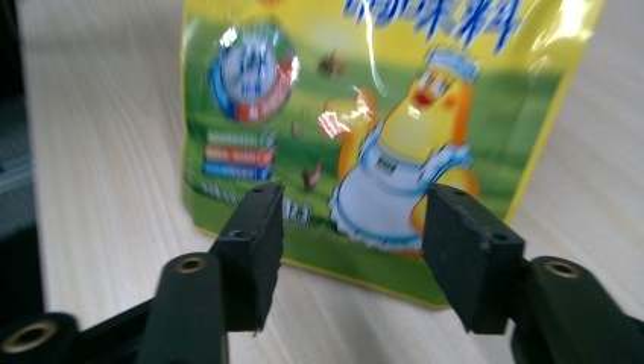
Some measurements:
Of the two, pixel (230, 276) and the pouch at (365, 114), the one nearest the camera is pixel (230, 276).
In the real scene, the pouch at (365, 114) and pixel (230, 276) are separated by 8.3 centimeters, point to point.
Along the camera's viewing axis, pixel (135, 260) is 15.3 centimeters out.
